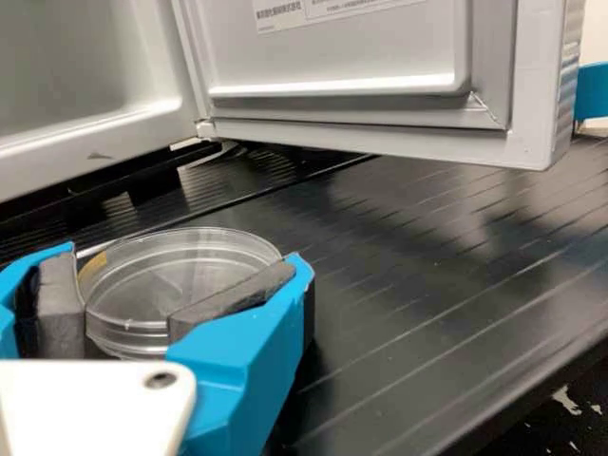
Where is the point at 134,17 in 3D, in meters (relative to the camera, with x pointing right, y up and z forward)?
(-0.161, 0.201, 0.417)

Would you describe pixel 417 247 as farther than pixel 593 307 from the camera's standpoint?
Yes

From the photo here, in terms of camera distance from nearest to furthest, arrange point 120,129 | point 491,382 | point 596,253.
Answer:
point 491,382 < point 596,253 < point 120,129

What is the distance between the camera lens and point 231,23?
1.115ft

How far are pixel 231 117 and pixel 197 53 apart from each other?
6.5 centimetres

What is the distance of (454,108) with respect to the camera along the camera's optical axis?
22.4 centimetres

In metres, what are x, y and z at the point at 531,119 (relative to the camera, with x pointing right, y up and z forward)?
(0.108, 0.050, 0.202)

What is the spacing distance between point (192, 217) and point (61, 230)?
111 millimetres

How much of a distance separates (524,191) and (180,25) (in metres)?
0.326

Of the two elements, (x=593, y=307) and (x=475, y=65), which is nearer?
(x=593, y=307)

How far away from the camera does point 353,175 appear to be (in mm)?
364

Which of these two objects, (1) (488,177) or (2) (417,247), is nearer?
(2) (417,247)

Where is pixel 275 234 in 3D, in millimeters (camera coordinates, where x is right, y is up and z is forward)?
(-17, -6, 281)

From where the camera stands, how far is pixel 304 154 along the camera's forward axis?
1.417 feet

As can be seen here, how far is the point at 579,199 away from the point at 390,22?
0.508 ft

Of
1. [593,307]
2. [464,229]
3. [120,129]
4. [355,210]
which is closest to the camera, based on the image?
[593,307]

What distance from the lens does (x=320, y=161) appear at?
425 mm

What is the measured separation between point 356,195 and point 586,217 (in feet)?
0.475

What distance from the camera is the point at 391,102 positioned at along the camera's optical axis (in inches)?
9.83

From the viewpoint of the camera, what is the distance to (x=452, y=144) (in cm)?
23.5

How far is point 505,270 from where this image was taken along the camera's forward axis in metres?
0.205

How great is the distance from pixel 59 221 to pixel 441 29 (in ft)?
1.063

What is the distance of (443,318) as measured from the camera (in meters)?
0.180
